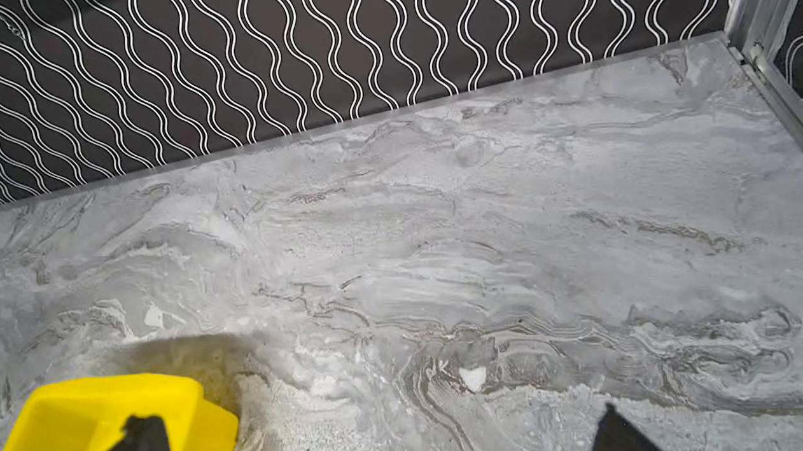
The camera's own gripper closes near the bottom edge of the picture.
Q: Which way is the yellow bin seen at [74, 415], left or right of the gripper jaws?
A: left
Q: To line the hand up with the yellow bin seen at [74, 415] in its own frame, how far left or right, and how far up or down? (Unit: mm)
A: left by 294 mm; down by 255 mm
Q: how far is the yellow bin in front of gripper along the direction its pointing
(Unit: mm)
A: 207 mm
